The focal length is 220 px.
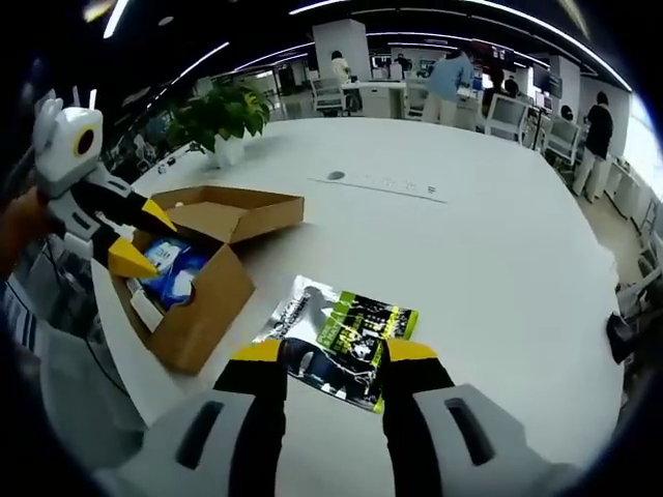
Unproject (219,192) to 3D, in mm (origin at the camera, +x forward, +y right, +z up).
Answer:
(433, -254, 118)

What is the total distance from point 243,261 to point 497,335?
37.6 centimetres

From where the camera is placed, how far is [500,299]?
0.217 m

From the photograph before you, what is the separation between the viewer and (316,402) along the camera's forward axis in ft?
0.581

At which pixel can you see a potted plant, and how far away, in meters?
[224, 115], 0.527 meters

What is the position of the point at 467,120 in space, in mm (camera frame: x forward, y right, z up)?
(1855, 1551, 1428)

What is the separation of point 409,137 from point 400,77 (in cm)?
480.8

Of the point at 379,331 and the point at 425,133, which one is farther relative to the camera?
the point at 425,133

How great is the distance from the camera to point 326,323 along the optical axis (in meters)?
0.238

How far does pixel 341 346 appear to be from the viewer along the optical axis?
0.216m

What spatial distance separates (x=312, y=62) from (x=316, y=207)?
591.9cm

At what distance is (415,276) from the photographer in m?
0.267

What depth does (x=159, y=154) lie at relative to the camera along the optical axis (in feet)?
12.636

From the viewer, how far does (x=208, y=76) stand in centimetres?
401.0

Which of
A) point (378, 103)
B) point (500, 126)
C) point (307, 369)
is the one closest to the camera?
point (307, 369)

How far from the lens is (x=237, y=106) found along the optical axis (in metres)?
0.515

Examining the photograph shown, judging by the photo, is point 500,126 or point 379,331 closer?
point 379,331

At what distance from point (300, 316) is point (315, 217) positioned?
0.189m
